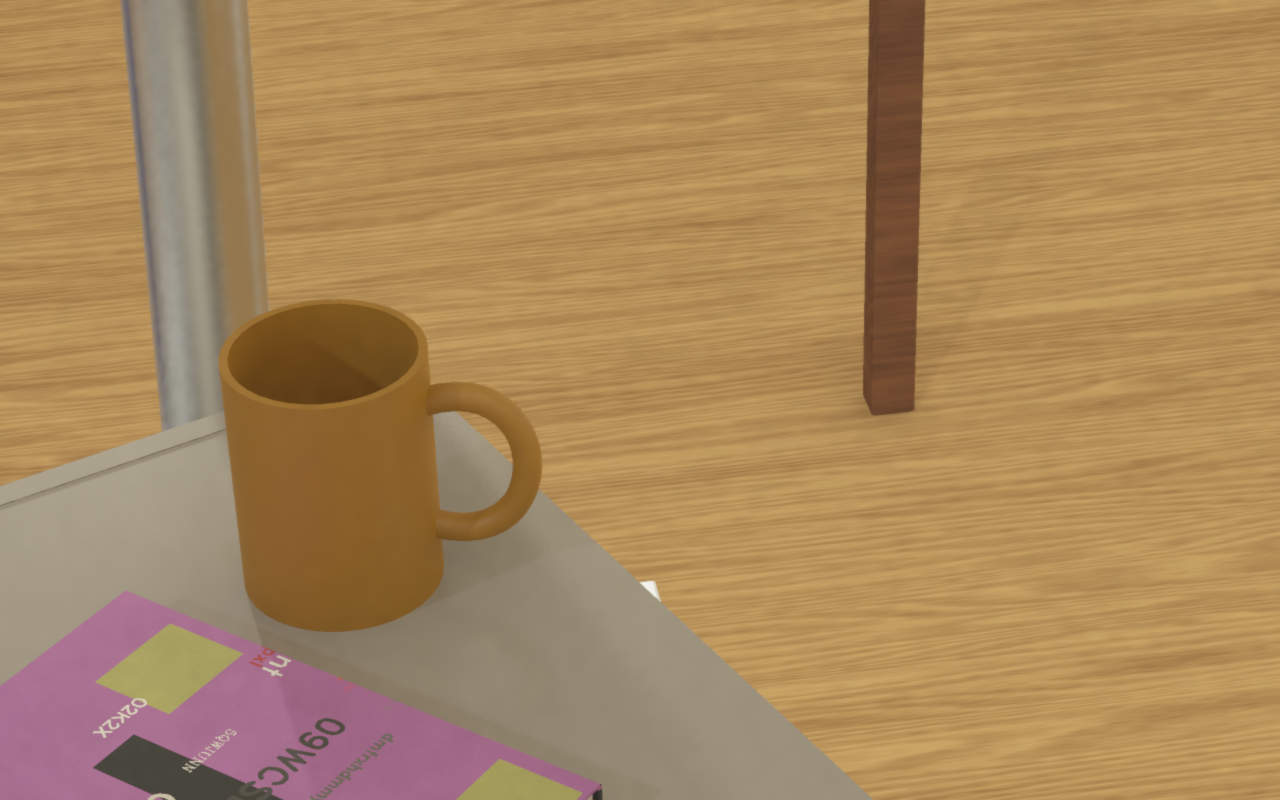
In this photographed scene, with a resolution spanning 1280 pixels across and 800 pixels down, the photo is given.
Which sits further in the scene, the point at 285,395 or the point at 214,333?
the point at 214,333

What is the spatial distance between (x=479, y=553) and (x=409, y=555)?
45 mm

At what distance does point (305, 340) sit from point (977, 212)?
309.1cm

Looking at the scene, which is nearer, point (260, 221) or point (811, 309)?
point (260, 221)

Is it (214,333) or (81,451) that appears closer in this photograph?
(214,333)

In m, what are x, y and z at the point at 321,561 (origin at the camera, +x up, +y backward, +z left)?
(-0.054, -1.014, 0.106)

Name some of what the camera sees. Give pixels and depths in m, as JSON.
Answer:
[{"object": "mug", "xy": [350, 464], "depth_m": 0.994}]

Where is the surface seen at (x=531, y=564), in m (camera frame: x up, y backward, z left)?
(-0.057, -1.059, 0.038)

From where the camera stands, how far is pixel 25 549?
1075 millimetres

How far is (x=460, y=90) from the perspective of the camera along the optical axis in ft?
14.48

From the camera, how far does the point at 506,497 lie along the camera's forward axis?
1.03 m

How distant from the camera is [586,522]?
137.40 inches

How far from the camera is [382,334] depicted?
103.7 cm

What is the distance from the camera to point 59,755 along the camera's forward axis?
95.7 cm

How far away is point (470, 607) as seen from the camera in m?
1.04

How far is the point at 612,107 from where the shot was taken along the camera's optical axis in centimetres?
435.7

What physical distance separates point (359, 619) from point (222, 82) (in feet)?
1.00

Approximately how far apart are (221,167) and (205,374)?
0.10m
